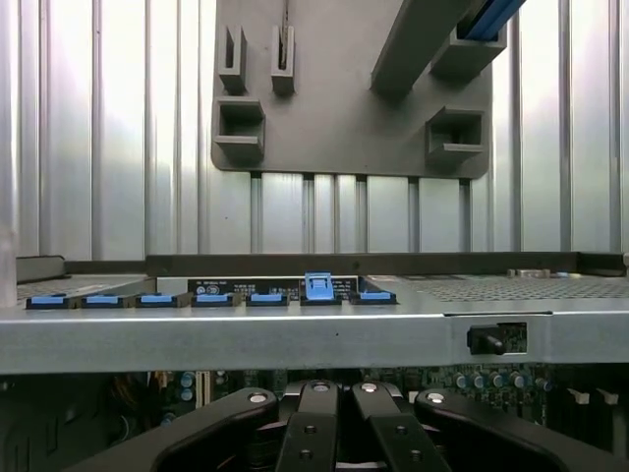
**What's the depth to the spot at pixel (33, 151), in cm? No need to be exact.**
28

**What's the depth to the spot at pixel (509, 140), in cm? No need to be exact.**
30

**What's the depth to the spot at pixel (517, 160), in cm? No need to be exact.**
30

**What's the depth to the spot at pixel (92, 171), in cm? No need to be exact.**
29

